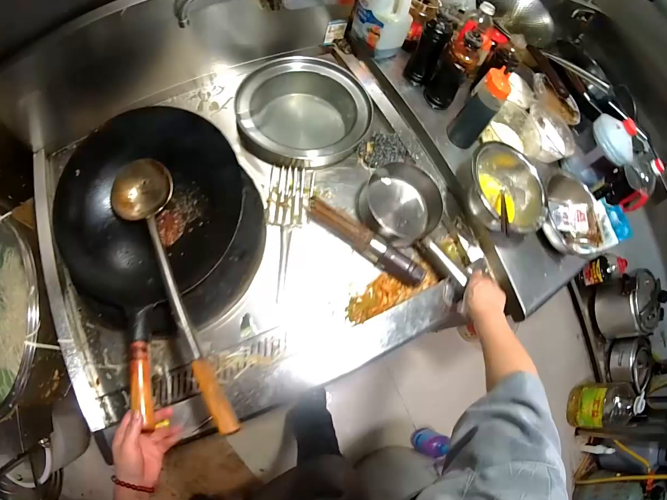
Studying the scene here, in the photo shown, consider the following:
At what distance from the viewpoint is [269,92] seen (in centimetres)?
89.6

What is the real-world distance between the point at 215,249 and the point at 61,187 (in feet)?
1.09

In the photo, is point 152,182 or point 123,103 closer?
point 152,182

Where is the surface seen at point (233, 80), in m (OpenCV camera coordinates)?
(-0.269, -0.475, 0.834)

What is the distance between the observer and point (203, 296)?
0.54 m

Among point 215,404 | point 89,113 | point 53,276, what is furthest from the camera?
point 89,113

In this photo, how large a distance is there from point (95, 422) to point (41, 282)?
1.064ft

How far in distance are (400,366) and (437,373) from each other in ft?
0.72

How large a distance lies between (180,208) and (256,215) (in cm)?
15.7

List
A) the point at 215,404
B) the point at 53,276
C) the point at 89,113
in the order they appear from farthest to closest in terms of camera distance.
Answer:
the point at 89,113, the point at 53,276, the point at 215,404

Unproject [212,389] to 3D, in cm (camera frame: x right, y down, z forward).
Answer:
(-15.8, 18.5, 40.4)

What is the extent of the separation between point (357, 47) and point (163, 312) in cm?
80.4

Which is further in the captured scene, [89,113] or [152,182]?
[89,113]

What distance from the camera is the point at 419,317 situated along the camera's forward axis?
63.1 cm

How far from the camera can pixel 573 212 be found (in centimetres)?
68.2

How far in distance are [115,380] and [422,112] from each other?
906 mm

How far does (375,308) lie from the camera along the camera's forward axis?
0.65 m

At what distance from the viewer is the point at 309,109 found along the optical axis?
2.571 ft

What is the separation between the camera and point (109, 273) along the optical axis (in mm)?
486

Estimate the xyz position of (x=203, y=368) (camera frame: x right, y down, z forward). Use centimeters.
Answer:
(-17.3, 16.1, 41.6)

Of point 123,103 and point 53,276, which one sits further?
point 123,103

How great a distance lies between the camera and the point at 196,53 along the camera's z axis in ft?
2.61

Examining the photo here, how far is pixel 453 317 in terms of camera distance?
0.66 meters
